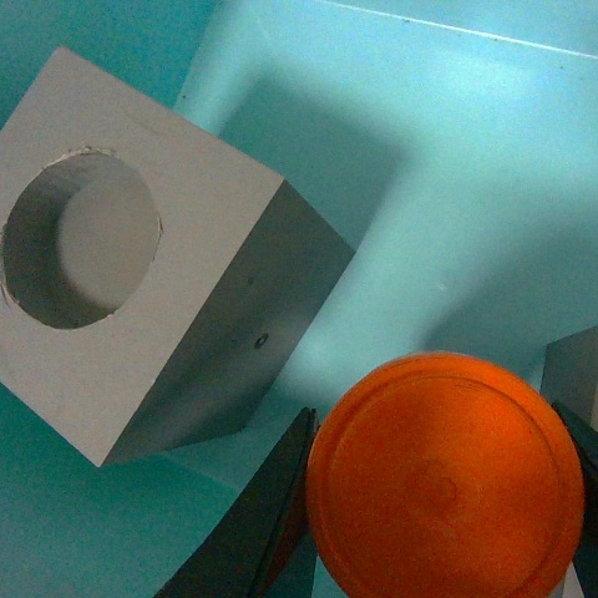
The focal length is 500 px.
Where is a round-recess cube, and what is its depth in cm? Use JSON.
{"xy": [132, 312], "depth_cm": 13.4}
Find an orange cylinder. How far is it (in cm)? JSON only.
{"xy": [444, 487], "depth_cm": 8.2}
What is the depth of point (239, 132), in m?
0.230
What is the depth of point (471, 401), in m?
0.083
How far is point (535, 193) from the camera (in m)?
0.201
